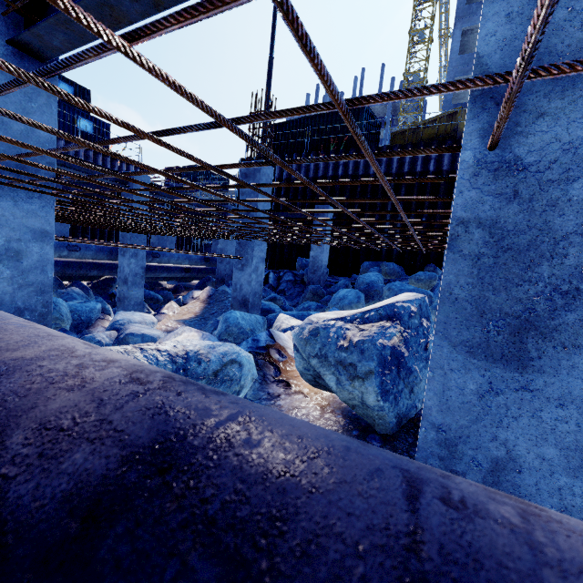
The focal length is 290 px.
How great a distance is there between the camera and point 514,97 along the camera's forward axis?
2.55 ft

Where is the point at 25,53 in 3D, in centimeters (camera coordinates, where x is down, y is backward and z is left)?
(-263, -322, 293)

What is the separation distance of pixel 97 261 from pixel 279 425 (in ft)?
44.2

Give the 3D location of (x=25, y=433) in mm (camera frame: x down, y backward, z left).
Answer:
(226, -464, 424)

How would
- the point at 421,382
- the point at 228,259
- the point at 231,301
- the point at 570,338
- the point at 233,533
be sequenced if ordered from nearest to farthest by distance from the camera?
the point at 233,533 < the point at 570,338 < the point at 421,382 < the point at 231,301 < the point at 228,259

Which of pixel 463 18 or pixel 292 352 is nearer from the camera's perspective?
pixel 292 352

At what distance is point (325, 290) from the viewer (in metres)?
12.2

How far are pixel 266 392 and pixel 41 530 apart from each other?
2.35m

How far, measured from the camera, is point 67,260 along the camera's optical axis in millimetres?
10586

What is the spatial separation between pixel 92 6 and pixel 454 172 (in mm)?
12872

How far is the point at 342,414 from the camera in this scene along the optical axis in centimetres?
210

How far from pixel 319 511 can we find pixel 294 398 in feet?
7.19

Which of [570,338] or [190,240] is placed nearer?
[570,338]

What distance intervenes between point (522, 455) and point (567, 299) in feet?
1.98

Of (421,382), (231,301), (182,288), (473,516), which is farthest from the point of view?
(182,288)

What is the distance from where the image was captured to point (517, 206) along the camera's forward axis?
3.52ft

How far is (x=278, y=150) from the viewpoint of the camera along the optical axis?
17531mm

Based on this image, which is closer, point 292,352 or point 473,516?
point 473,516

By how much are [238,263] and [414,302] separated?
611 centimetres

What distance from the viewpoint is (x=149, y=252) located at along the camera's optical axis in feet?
41.9

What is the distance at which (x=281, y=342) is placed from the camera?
359 centimetres

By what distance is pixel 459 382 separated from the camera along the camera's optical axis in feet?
3.87

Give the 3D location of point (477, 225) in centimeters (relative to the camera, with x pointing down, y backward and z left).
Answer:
(-26, -113, -72)
